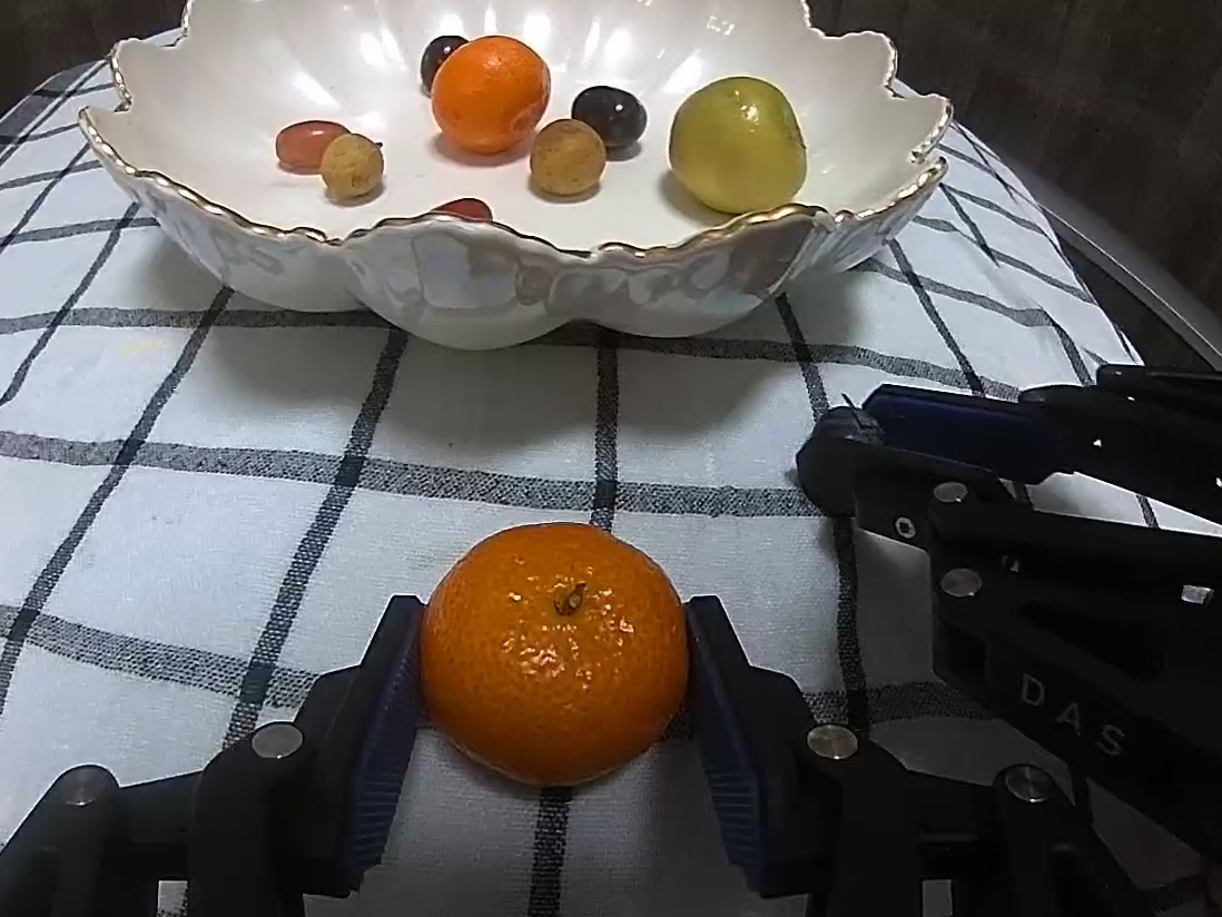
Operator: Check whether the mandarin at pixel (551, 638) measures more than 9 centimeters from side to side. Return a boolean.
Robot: False
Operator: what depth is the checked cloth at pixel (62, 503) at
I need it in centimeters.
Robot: 14.3
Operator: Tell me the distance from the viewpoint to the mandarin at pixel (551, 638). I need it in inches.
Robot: 3.8
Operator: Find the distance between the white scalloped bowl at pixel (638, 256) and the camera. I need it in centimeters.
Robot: 12.3
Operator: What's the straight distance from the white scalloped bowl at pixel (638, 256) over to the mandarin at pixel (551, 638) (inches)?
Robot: 2.7
